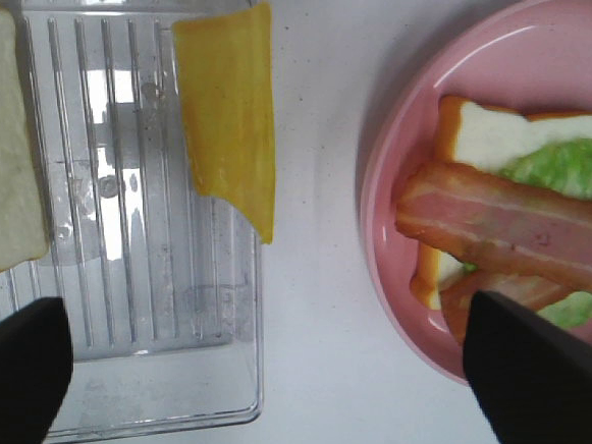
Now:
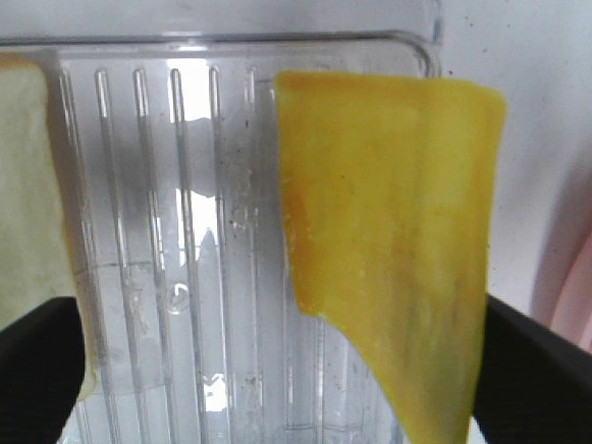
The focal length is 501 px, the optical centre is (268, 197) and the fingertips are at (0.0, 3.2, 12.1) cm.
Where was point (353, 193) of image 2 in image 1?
[224, 97]
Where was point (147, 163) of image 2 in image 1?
[84, 85]
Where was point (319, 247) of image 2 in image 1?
[206, 142]
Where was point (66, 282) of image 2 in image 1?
[28, 165]
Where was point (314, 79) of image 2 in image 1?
[196, 25]
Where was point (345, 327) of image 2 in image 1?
[226, 195]
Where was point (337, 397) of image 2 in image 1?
[228, 261]
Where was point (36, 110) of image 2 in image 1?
[8, 39]
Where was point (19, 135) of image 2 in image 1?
out of view
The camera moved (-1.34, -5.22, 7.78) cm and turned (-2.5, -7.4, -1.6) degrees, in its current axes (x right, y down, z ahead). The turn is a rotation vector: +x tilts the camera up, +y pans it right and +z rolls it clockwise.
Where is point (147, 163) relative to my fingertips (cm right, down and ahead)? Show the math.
Match in image 1: (84, 85)
Lens distortion: small
Corrected for the turn = (84, 85) rotated by (2.5, 7.4, 1.6) degrees = (156, 62)
Parallax in y = 62 - 163 = -101 px
Pixels from centre = 62 - 197 = -135 px
Depth = (focal length × move down - pixels from centre × move ahead) / parallax = (501 × (-5.22) - (-135) × 7.78) / (-101) = (-2615.22 - (-1050.3)) / (-101) = -1564.92 / (-101) = 15.5 cm
Right of the camera = (x - centre x) × depth / focal length = (147 - 268) × 15.5 / 501 = -3.7 cm
Down from the camera = (y - centre y) × depth / focal length = (163 - 197) × 15.5 / 501 = -1.1 cm
From the fingertips = (right, down, depth) - fingertips = (-3.7, -1.1, 15.5) - (0.0, 3.2, 12.1) = (-3.7, -4.3, 3.4) cm
Between the fingers? no
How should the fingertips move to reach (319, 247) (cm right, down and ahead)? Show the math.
Match in image 1: (206, 142)
Lens distortion: small
Corrected for the turn = (206, 142) rotated by (2.5, 7.4, 1.6) degrees = (273, 119)
Parallax in y = 119 - 247 = -128 px
Pixels from centre = 119 - 197 = -78 px
Depth = (focal length × move down - pixels from centre × move ahead) / parallax = (501 × (-5.22) - (-78) × 7.78) / (-128) = (-2615.22 - (-606.84)) / (-128) = -2008.38 / (-128) = 15.7 cm
Right of the camera = (x - centre x) × depth / focal length = (319 - 268) × 15.7 / 501 = 1.6 cm
Down from the camera = (y - centre y) × depth / focal length = (247 - 197) × 15.7 / 501 = 1.6 cm
From the fingertips = (right, down, depth) - fingertips = (1.6, 1.6, 15.7) - (0.0, 3.2, 12.1) = (1.6, -1.6, 3.6) cm
Between the fingers? no
